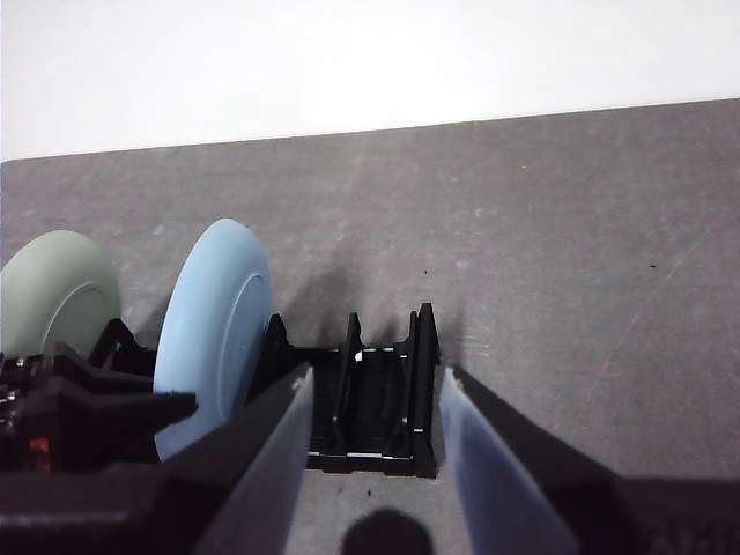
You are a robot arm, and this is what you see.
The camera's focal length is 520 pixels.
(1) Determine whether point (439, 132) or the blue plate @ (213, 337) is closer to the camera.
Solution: blue plate @ (213, 337)
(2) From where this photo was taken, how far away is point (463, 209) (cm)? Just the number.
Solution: 62.6
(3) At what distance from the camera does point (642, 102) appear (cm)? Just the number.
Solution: 70.8
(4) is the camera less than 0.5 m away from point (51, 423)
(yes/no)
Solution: Yes.
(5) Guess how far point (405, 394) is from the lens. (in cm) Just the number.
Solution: 38.6
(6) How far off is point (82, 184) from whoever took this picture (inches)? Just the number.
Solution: 32.0
